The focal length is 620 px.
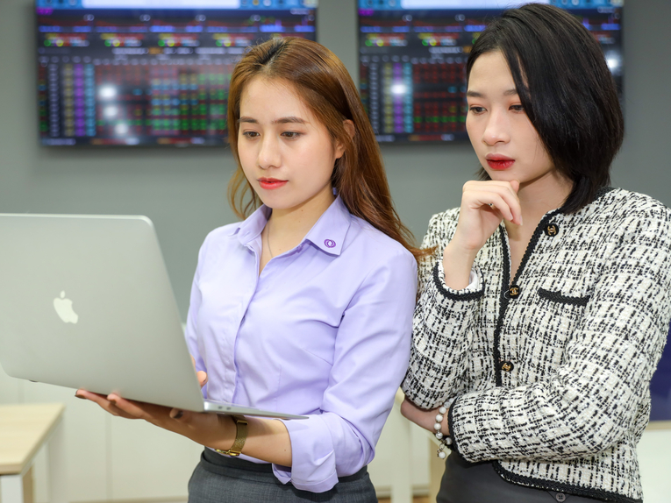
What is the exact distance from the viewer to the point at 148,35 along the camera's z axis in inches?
105

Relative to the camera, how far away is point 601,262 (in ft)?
3.35

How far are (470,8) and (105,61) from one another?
5.28ft

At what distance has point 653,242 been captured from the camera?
3.23 feet

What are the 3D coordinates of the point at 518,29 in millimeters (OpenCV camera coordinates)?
(310, -376, 1057)

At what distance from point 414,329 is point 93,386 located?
55cm

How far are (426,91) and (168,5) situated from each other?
3.87 ft

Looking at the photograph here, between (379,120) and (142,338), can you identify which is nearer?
(142,338)

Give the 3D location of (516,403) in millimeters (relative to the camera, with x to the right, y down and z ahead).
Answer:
(292, 246, 1009)

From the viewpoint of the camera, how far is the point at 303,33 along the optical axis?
2714 mm

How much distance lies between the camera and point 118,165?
278cm

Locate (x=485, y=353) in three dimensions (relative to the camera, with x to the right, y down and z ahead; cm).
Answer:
(27, 18, 112)

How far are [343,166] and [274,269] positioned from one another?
246 millimetres

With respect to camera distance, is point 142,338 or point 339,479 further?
point 339,479

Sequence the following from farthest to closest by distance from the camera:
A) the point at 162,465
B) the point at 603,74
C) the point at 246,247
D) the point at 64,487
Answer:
the point at 162,465 → the point at 64,487 → the point at 246,247 → the point at 603,74

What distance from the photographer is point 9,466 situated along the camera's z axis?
151 cm

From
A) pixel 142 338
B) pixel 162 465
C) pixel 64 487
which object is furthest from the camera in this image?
pixel 162 465

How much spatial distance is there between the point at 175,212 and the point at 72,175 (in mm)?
475

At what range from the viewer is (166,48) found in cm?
269

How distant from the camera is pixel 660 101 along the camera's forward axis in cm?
292

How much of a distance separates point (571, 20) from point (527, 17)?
0.07m

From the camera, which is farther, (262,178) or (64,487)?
(64,487)

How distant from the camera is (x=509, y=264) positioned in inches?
44.8
